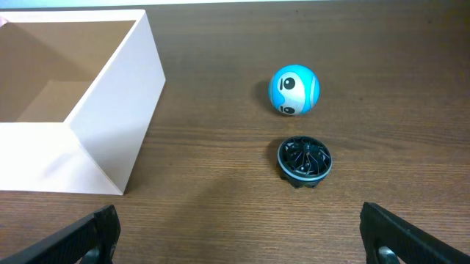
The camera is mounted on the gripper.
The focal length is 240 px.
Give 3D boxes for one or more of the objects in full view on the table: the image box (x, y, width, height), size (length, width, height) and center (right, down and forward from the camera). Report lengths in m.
black plastic strainer: [278, 136, 54, 52], [0.051, 0.050, 0.026], [0.068, 0.033, 0.240] m

